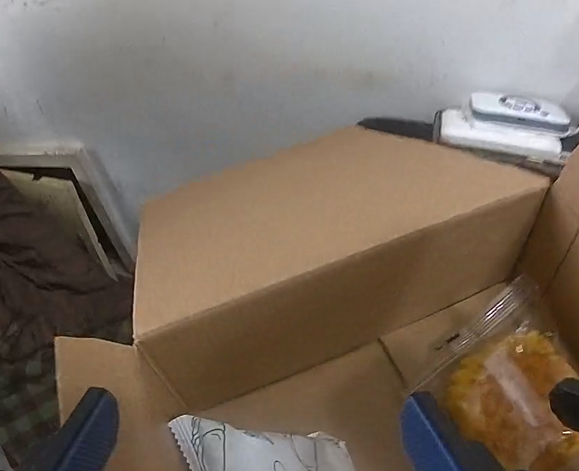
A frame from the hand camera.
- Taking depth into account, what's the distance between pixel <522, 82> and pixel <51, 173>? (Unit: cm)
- I get 72.6 centimeters.
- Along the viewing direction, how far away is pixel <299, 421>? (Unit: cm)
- Roughly 22.0 centimeters.
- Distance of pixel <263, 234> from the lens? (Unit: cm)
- Roughly 23.1 centimeters from the viewpoint.
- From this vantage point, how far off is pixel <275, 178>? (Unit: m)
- Approximately 0.330 meters.
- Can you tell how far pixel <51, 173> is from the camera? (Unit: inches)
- Around 27.0 inches.
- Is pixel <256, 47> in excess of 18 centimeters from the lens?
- yes
